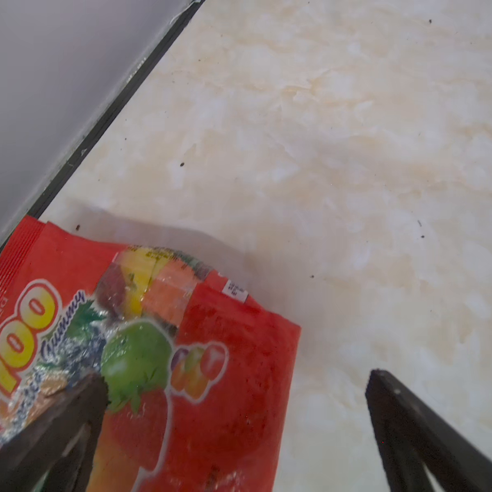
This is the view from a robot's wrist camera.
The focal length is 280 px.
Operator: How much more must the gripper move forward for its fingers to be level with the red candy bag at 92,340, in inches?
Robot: ~1.5 in
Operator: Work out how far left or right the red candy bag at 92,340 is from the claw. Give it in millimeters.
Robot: 69 mm to the left
